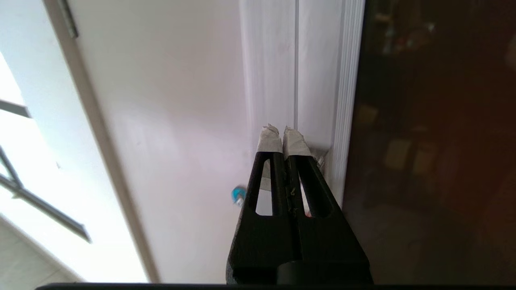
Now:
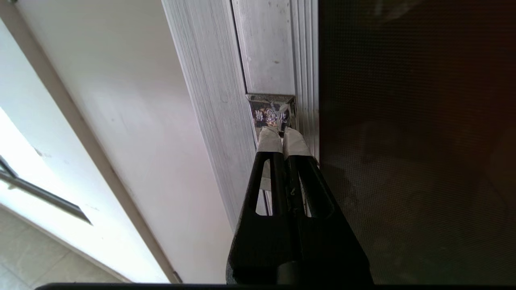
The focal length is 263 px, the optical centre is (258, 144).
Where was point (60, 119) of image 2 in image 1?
[88, 137]
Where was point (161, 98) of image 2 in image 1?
[189, 128]
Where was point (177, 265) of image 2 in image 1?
out of view
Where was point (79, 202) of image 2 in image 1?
[83, 218]
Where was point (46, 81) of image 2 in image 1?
[84, 103]
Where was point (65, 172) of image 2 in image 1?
[78, 187]
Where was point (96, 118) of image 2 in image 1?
[122, 139]
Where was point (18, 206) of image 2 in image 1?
[16, 217]
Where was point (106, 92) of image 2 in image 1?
[138, 117]
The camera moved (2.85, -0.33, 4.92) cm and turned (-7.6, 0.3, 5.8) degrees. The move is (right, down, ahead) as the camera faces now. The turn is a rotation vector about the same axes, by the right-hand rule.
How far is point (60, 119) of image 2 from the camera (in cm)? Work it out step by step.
Same point in image 1: (88, 137)
Lens distortion: small
Without the rotation = (88, 137) rotated by (7.6, -0.3, -5.8) degrees = (83, 119)
Parallax in x = 83 - 60 = 23 px
Pixels from centre = 83 - 258 = -175 px
Depth = (focal length · move right - pixels from centre · move ahead) / parallax = (263 · 2.85 - (-175) · 4.92) / 23 = (749.55 - (-861)) / 23 = 1610.55 / 23 = 70.0 cm
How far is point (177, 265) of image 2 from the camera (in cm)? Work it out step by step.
Same point in image 1: out of view, so can't triangulate
Estimated depth ≈ 103.8 cm
